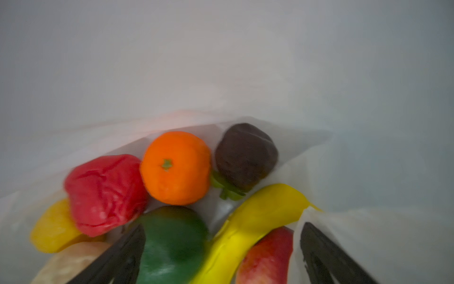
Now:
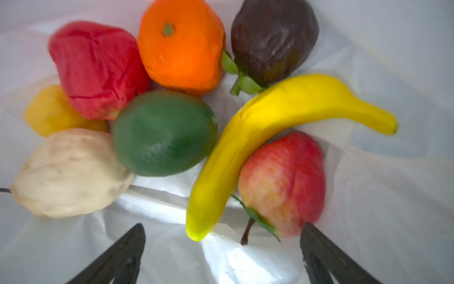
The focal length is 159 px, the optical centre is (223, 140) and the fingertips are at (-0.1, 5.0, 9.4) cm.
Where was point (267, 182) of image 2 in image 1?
out of view
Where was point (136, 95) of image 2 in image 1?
[135, 212]
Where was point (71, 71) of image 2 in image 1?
[81, 205]
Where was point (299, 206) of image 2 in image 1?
out of view
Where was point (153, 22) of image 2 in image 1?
[154, 157]
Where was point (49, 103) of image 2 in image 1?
[58, 220]
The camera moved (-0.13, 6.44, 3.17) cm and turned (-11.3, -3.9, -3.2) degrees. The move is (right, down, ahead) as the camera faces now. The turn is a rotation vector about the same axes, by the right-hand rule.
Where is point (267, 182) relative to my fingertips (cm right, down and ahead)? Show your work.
In image 1: out of view, so can't triangulate
Depth by eye ≈ 10.8 cm
Right of the camera ≈ 3.0 cm
Down from the camera ≈ 2.7 cm
From the fingertips = (right, down, depth) - fingertips = (3.0, 2.7, 10.8) - (-0.1, 5.0, 9.4) = (3.1, -2.3, 1.4) cm
Between the fingers? no
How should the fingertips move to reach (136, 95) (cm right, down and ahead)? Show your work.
In image 1: (135, 212)
Lens distortion: small, but non-square pixels can throw off triangulation
Depth by eye ≈ 13.7 cm
Right of the camera ≈ -7.5 cm
Down from the camera ≈ -3.6 cm
From the fingertips = (right, down, depth) - fingertips = (-7.5, -3.6, 13.7) - (-0.1, 5.0, 9.4) = (-7.4, -8.6, 4.3) cm
Between the fingers? no
